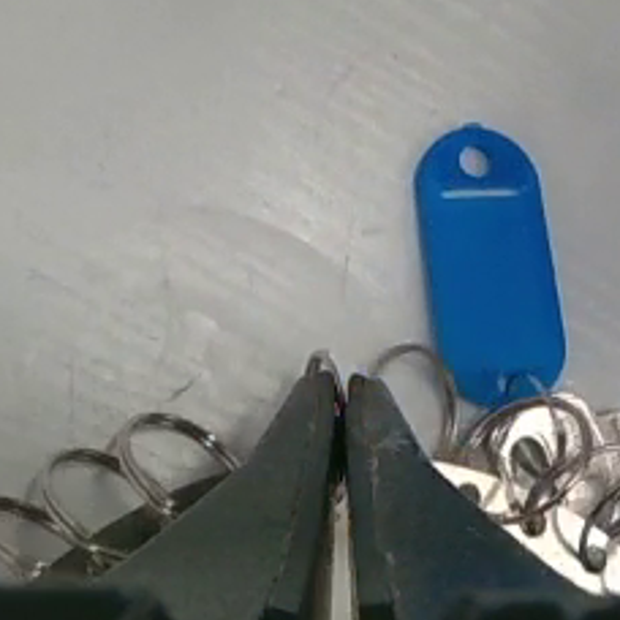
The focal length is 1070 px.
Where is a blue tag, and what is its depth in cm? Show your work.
Pixel: (482, 205)
Opposite edges: (464, 129), (510, 397)
Size in pixels = √((510 - 464)² + (397 - 129)²) = 272 px
Real size ≈ 4.7 cm
Depth = focal length · real size / size in pixels = 1070 · 4.7 / 272 = 18.5 cm
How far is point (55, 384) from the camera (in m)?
0.16
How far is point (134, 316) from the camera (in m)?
0.16
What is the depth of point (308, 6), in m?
0.18
